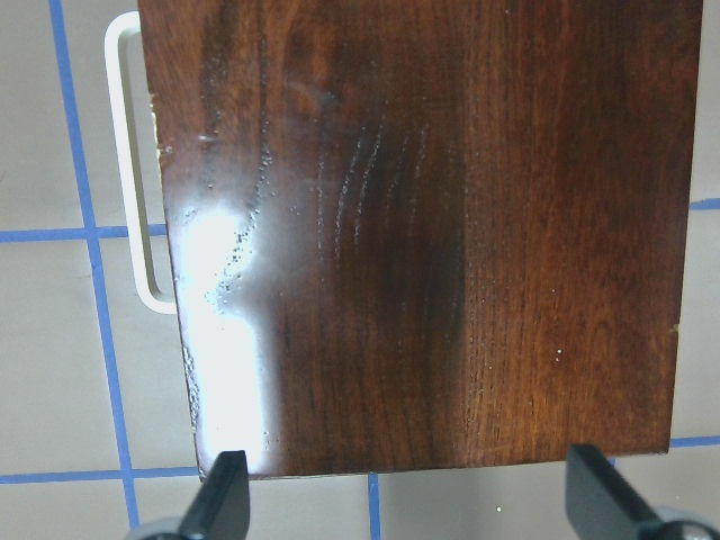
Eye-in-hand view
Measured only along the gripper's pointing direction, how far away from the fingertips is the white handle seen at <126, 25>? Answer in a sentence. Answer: Along the gripper's pointing direction, the white handle seen at <126, 25> lies ahead of the fingertips by 16.8 centimeters.
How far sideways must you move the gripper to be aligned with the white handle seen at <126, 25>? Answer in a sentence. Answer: Lining my fingers up with the white handle seen at <126, 25> takes a sideways move of 15.3 centimeters left.
